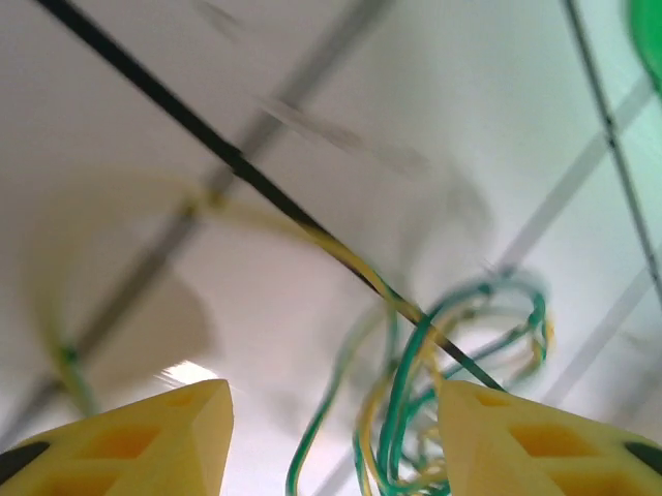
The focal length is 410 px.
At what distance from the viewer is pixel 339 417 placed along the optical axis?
0.14 m

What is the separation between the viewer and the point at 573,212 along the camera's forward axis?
15.8 centimetres

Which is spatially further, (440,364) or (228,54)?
(440,364)

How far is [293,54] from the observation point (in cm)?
8.8

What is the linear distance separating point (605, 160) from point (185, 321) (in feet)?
0.53

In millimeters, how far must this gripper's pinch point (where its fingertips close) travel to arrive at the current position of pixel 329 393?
36

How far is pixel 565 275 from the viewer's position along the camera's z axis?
0.17m

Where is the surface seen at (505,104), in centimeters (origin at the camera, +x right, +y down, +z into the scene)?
(5.3, -4.4, 12.2)

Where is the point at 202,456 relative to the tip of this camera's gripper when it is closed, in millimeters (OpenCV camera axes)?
(-26, 5, -16)

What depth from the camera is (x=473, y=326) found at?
0.499 feet

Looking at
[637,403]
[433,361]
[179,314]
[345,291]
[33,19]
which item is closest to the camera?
[33,19]

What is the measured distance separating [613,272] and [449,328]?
0.10 meters

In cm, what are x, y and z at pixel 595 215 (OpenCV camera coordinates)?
(10.9, -1.4, 16.6)

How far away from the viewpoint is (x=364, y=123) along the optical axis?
0.334ft

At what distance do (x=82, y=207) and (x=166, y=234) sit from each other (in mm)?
17

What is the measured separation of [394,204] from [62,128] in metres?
0.08

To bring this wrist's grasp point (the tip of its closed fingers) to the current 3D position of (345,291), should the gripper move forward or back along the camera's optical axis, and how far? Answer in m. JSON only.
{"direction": "forward", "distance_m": 0.024}

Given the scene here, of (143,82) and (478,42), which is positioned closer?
(143,82)

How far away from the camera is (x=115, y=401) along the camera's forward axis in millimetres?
96

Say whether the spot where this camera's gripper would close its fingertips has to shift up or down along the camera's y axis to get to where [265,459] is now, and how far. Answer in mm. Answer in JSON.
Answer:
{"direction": "down", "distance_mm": 30}

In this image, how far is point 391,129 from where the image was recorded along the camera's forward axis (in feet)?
0.35

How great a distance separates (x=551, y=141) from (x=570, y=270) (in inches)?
2.45

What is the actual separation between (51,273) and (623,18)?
179 mm

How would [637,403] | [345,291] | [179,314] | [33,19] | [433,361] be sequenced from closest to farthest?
[33,19]
[179,314]
[345,291]
[433,361]
[637,403]

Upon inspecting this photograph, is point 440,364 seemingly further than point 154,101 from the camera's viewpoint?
Yes

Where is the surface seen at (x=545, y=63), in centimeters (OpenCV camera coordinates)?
(6.6, -5.7, 12.4)

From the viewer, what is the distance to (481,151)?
124mm
